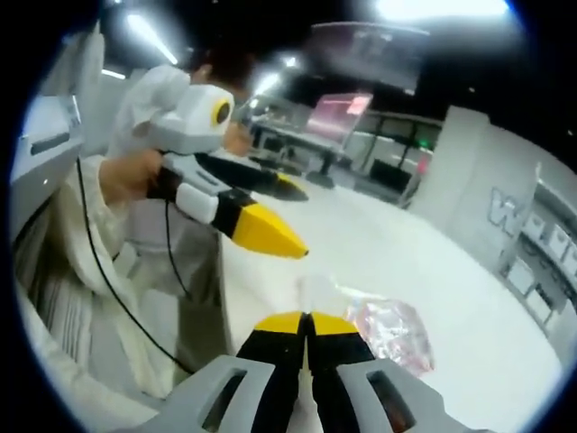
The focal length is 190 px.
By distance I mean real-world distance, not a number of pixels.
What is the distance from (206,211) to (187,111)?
0.090m

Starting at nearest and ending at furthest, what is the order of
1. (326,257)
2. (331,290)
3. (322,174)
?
1. (331,290)
2. (326,257)
3. (322,174)

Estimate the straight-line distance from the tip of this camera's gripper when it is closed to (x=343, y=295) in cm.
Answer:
5.0

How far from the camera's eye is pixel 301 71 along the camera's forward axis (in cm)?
69.1

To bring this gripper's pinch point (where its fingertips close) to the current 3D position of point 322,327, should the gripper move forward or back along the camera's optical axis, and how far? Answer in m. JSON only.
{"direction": "back", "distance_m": 0.040}

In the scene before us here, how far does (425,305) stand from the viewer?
0.196 m

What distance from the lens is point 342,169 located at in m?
2.408

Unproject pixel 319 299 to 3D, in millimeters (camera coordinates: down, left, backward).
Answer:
(63, -16, -154)

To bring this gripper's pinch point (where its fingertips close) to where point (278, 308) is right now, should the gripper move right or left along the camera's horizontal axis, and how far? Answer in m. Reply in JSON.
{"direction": "left", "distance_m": 0.028}

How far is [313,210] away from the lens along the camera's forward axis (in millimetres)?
353

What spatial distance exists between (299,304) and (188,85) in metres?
0.215

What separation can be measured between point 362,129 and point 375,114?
21.21 inches

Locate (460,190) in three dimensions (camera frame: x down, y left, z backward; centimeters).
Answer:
(-46.4, -218.7, -191.2)

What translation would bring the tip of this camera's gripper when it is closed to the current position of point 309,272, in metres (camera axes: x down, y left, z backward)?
(-0.008, 0.002, -0.056)

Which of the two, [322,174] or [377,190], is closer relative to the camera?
[322,174]

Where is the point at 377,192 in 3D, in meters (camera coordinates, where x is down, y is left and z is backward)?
(-0.434, -1.040, -2.424)

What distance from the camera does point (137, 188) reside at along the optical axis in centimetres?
13.2

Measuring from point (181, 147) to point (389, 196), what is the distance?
2.783 meters

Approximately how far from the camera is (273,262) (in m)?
0.178

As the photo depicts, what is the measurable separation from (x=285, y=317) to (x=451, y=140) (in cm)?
322.7

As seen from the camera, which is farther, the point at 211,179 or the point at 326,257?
the point at 326,257

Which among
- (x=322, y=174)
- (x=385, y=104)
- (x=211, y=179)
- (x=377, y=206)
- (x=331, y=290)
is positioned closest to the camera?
(x=211, y=179)

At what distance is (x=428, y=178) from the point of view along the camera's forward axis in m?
2.327

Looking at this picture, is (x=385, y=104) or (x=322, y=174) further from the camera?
(x=385, y=104)

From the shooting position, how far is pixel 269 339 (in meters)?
0.074

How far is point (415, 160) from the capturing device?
10.336 feet

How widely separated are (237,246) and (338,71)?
0.789 meters
